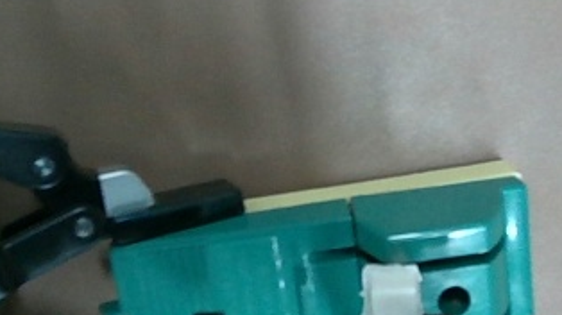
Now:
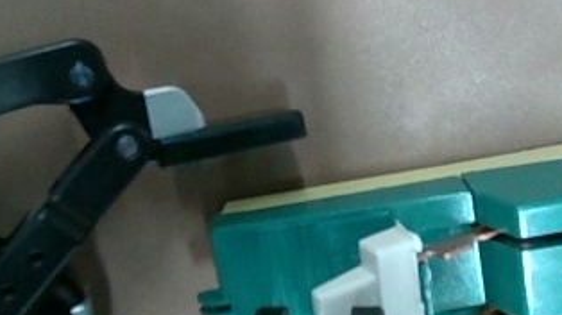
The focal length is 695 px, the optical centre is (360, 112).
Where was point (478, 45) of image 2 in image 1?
[371, 74]
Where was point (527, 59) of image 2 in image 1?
[417, 88]
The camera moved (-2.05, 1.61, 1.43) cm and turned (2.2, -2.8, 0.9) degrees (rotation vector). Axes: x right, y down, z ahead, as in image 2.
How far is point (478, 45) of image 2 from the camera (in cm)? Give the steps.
In image 1: (371, 74)
Lens distortion: small
With the camera's turn undone = (371, 74) rotated by (-2.2, 2.8, -0.9) degrees = (405, 100)
Parallax in x = 405 − 478 = -73 px
Pixels from centre = 405 − 360 = 45 px
Depth = (focal length × move right − pixels from centre × move ahead) / parallax = (695 × (-2.05) − 45 × 1.43) / (-73) = (-1424.75 − 64.35) / (-73) = -1489.1 / (-73) = 20.4 cm
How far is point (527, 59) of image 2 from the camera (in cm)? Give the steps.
In image 1: (417, 88)
Lens distortion: small
With the camera's turn undone = (417, 88) rotated by (-2.2, 2.8, -0.9) degrees = (451, 113)
Parallax in x = 451 − 527 = -76 px
Pixels from centre = 451 − 360 = 91 px
Depth = (focal length × move right − pixels from centre × move ahead) / parallax = (695 × (-2.05) − 91 × 1.43) / (-76) = (-1424.75 − 130.13) / (-76) = -1554.88 / (-76) = 20.5 cm
